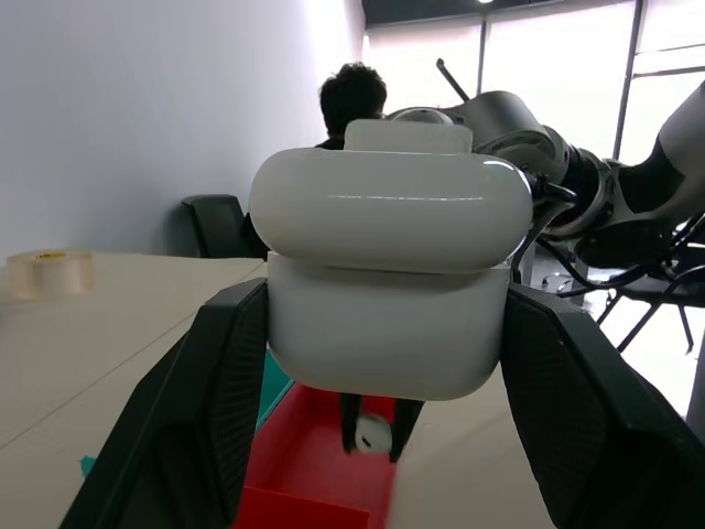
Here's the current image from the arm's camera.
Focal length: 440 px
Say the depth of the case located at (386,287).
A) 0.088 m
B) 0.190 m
A
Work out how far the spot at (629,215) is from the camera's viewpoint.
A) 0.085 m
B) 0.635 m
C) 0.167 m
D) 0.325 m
D
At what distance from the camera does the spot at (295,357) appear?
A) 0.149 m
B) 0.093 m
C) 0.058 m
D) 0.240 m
B
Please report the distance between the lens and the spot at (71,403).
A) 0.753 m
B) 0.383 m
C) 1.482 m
B
